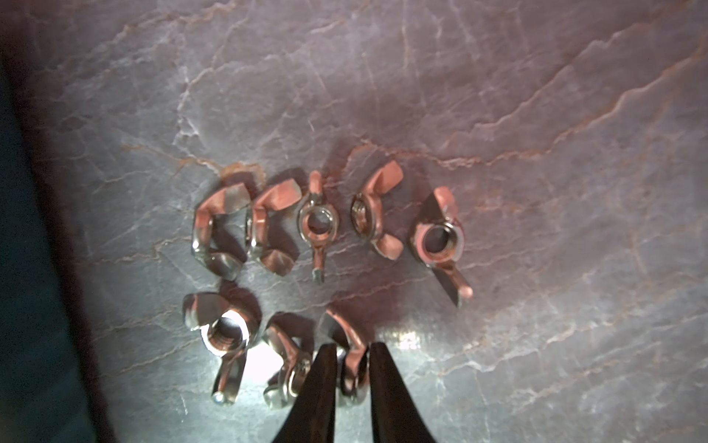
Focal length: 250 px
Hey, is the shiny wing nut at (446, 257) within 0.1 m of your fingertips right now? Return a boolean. True
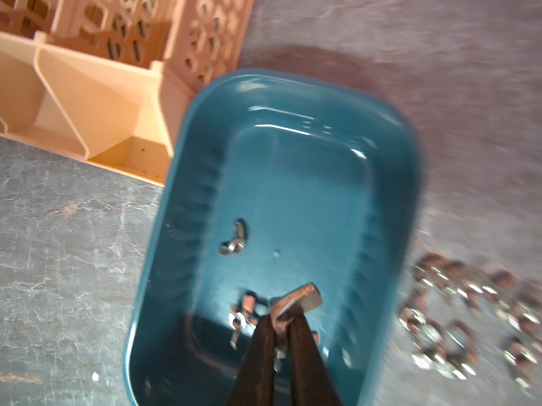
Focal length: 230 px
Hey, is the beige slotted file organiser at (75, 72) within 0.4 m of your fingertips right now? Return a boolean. True
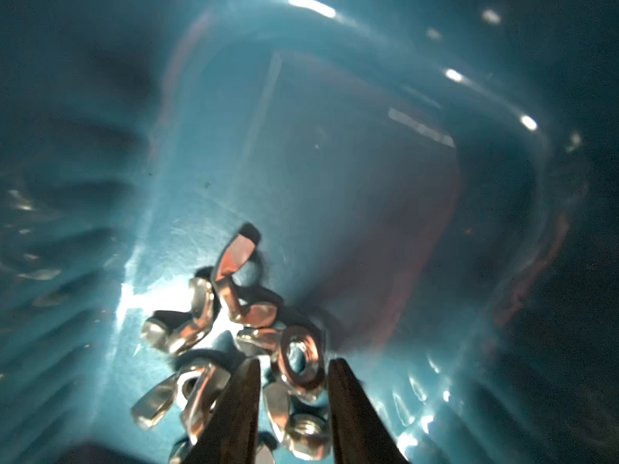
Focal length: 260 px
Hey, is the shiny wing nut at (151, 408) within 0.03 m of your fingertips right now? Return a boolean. False
